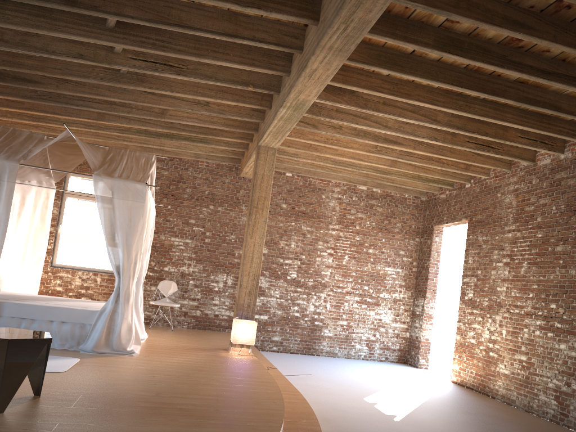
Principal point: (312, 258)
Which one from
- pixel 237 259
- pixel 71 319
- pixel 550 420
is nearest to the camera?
pixel 71 319

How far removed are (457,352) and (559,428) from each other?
2831mm

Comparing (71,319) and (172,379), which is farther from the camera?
(71,319)

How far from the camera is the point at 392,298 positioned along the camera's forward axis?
35.5ft

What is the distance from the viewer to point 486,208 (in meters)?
8.71

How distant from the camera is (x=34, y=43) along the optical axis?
210 inches

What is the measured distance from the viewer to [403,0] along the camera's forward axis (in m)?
3.90

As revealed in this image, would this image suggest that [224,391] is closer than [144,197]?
Yes

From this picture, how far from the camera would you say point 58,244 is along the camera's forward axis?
920 cm

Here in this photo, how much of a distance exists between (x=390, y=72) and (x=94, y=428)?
4.24 meters

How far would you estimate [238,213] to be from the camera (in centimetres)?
1001

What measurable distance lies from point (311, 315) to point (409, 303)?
2.25 metres

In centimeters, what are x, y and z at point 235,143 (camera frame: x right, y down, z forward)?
(-137, -204, 880)

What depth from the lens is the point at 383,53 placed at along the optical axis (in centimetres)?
511

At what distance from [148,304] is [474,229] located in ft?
20.6

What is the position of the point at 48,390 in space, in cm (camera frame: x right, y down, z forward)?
(-210, 105, 396)

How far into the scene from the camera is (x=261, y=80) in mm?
5965

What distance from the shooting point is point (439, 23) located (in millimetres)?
4555

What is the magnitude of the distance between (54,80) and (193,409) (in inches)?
195

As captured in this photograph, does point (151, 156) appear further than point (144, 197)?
Yes

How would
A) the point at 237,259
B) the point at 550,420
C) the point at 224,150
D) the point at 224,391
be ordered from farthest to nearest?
the point at 237,259 > the point at 224,150 > the point at 550,420 > the point at 224,391

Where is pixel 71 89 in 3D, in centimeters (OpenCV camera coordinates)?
(-318, -222, 650)

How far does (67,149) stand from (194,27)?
135 inches
